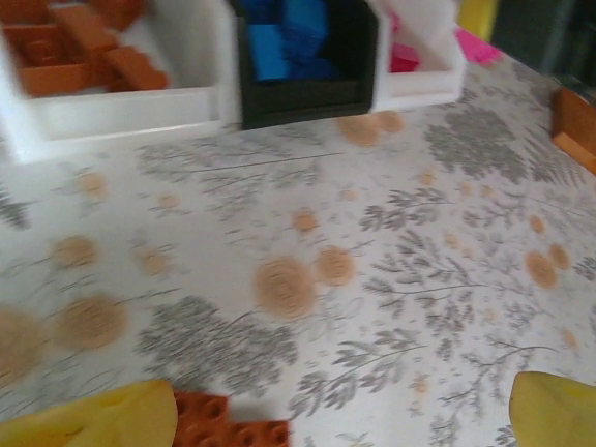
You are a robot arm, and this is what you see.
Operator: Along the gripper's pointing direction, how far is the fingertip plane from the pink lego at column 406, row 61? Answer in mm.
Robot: 344 mm.
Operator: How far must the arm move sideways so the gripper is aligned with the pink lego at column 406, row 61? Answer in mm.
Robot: 64 mm right.
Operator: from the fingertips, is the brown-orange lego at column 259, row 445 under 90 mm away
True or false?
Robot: False.
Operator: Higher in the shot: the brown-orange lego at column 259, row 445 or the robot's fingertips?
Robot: The robot's fingertips.
